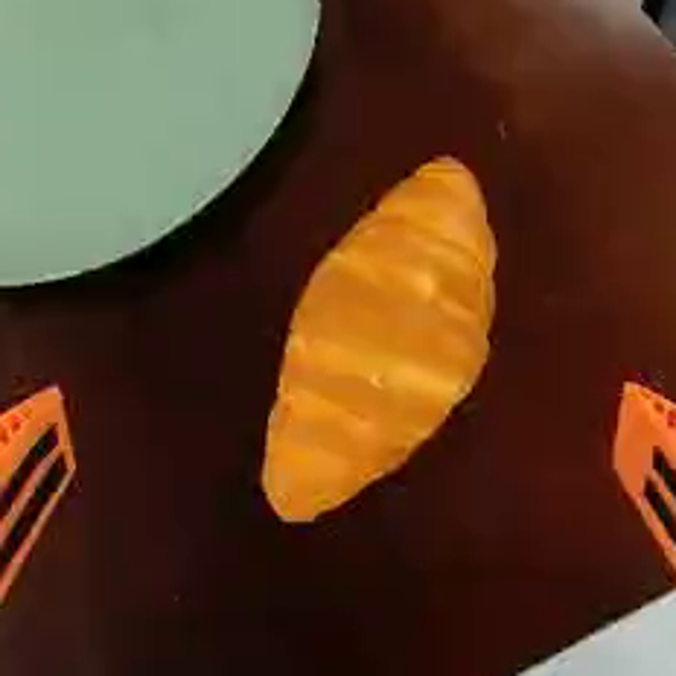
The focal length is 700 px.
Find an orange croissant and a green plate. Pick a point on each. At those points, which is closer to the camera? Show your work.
Orange croissant: at (388, 330), depth ≈ 22.8 cm
Green plate: at (71, 53), depth ≈ 34.3 cm
Comparison: 22.8 < 34.3
Answer: orange croissant
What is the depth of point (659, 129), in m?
0.282
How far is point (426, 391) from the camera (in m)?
0.229
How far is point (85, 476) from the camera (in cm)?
27.2
